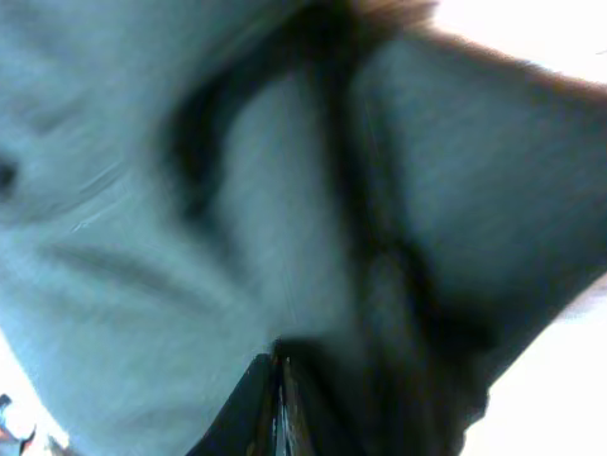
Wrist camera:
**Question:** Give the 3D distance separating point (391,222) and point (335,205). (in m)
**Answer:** 0.015 meters

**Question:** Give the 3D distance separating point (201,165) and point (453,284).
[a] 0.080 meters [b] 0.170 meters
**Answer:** a

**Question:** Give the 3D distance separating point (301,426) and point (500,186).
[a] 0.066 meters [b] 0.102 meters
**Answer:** a

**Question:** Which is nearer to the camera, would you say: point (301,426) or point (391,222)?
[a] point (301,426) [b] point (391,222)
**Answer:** a

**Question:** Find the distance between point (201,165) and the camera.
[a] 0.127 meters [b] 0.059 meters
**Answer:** a

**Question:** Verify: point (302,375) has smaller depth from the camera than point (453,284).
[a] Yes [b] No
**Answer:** a

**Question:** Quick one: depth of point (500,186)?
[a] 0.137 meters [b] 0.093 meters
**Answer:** b

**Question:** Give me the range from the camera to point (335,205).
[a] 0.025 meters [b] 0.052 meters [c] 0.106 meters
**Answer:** c

